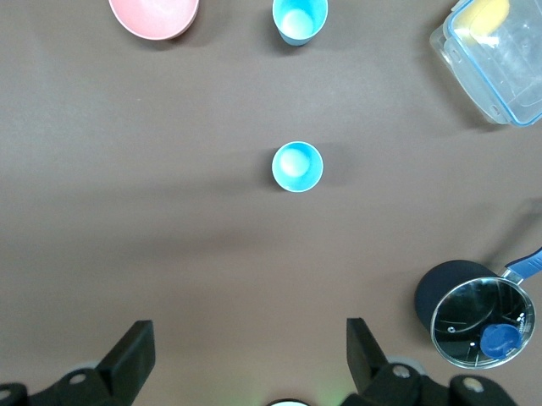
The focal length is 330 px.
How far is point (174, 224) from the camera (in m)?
0.605
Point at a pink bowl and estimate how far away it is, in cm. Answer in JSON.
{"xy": [155, 20], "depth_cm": 52.3}
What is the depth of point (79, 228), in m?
0.612
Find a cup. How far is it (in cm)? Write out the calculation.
Position in the image: (300, 19)
Edge pixels: (274, 22), (324, 22)
Apparent size = 324 - 274 = 50 px
Real size ≈ 7.7 cm
Distance = focal length · real size / apparent size = 330 · 7.7 / 50 = 50.8 cm
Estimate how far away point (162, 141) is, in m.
0.574
